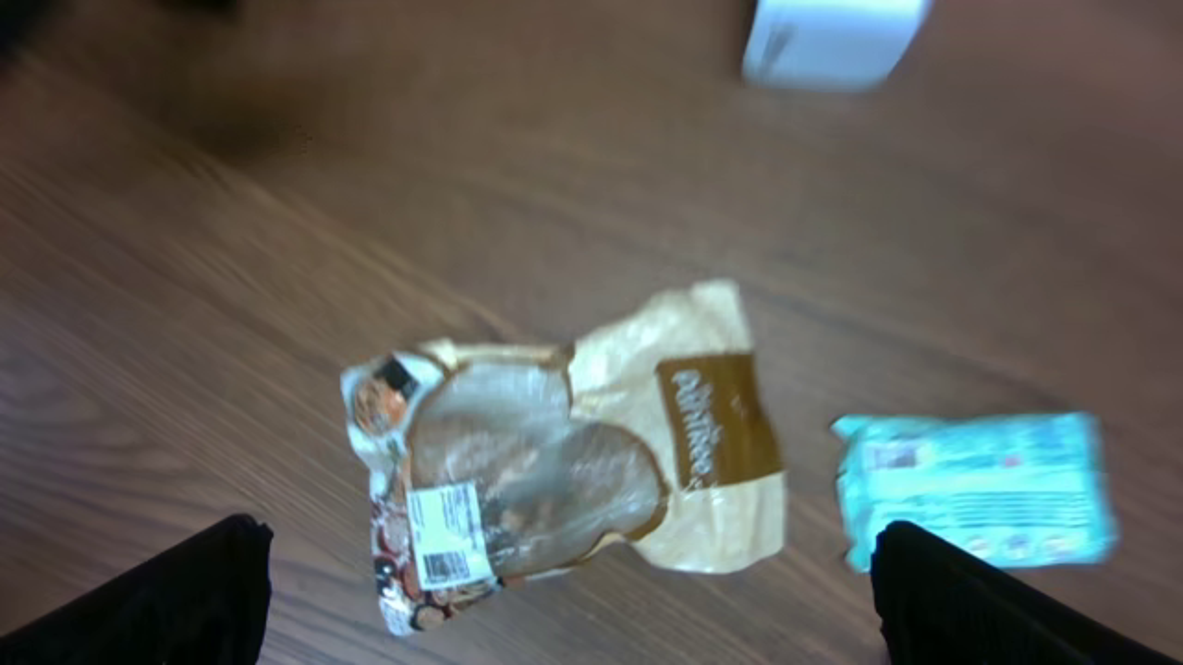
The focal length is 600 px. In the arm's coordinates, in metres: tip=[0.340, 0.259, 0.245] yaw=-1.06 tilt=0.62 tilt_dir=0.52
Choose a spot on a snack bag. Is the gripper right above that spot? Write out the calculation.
Snack bag: pixel (548, 451)
Where the gripper would land: (590, 477)
Offset right in the picture ≈ -0.022 m
Offset up in the picture ≈ 0.012 m
Picture right, in the arm's axes = (cos(yaw), sin(yaw)) = (cos(-1.06), sin(-1.06)) = (0.489, -0.872)
Picture up, in the arm's axes = (-sin(yaw), cos(yaw)) = (0.872, 0.489)
Move = offset right × picture right + offset up × picture up = -0.022 × (0.489, -0.872) + 0.012 × (0.872, 0.489) = (0.000, 0.025) m
New position = tip + move = (0.340, 0.259) + (0.000, 0.025) = (0.340, 0.284) m
Length of the move = √(0.000² + 0.025²) = 0.025 m
Lined up (within 0.02 m)? 0.025 ≥ 0.02, so no
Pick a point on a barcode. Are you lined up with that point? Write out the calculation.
Barcode: pixel (446, 564)
Where the gripper would land: (590, 477)
Offset right in the picture ≈ -0.071 m
Offset up in the picture ≈ -0.044 m
Picture right, in the arm's axes = (cos(yaw), sin(yaw)) = (cos(-1.06), sin(-1.06)) = (0.489, -0.872)
Picture up, in the arm's axes = (-sin(yaw), cos(yaw)) = (0.872, 0.489)
Move = offset right × picture right + offset up × picture up = -0.071 × (0.489, -0.872) + (-0.044) × (0.872, 0.489) = (-0.073, 0.040) m
New position = tip + move = (0.340, 0.259) + (-0.073, 0.040) = (0.267, 0.299) m
Length of the move = √((-0.073)² + 0.040²) = 0.083 m
Lined up (within 0.02 m)? 0.083 ≥ 0.02, so no
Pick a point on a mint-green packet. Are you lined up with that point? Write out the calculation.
Mint-green packet: pixel (991, 479)
Where the gripper would land: (590, 477)
Offset right in the picture ≈ 0.207 m
Offset up in the picture ≈ 0.000 m
Picture right, in the arm's axes = (cos(yaw), sin(yaw)) = (cos(-1.06), sin(-1.06)) = (0.489, -0.872)
Picture up, in the arm's axes = (-sin(yaw), cos(yaw)) = (0.872, 0.489)
Move = offset right × picture right + offset up × picture up = 0.207 × (0.489, -0.872) + 0.000 × (0.872, 0.489) = (0.101, -0.181) m
New position = tip + move = (0.340, 0.259) + (0.101, -0.181) = (0.441, 0.078) m
Length of the move = √(0.101² + (-0.181)²) = 0.207 m
Lined up (within 0.02 m)? 0.207 ≥ 0.02, so no
